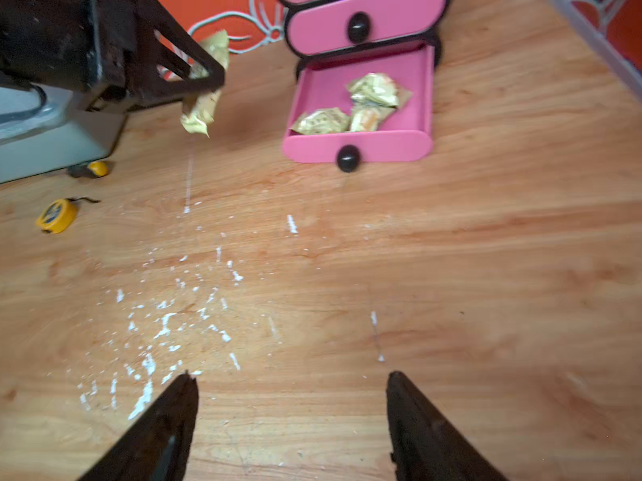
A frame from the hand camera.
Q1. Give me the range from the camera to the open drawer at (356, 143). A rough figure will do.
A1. 0.33 m

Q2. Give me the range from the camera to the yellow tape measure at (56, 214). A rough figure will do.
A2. 0.41 m

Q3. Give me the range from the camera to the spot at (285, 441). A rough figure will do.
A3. 0.24 m

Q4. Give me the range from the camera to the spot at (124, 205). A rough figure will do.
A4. 0.41 m

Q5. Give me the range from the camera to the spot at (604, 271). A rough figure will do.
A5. 0.26 m

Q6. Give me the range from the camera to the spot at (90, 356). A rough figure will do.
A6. 0.30 m

